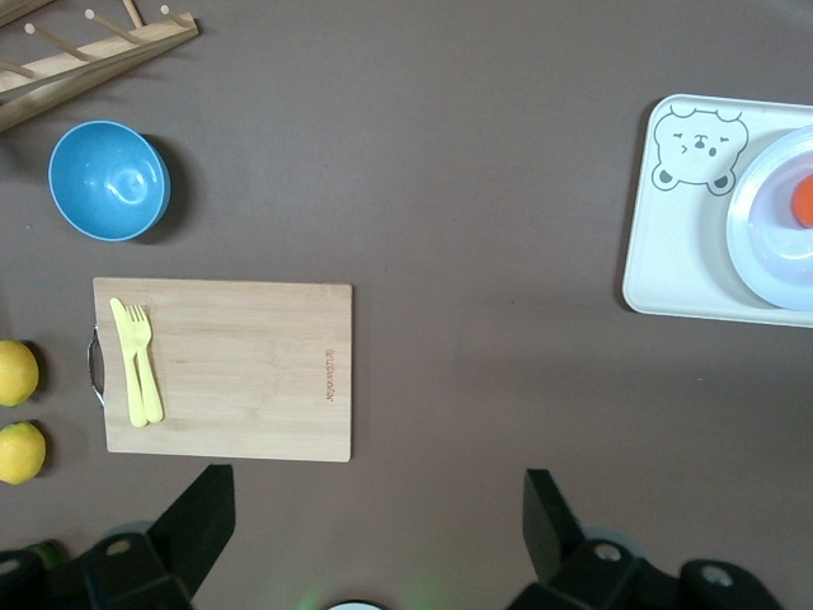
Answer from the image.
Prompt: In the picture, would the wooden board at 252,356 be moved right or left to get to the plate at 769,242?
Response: Right

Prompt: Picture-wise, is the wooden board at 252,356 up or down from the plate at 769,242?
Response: Down

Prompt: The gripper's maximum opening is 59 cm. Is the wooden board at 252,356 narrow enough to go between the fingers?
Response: Yes

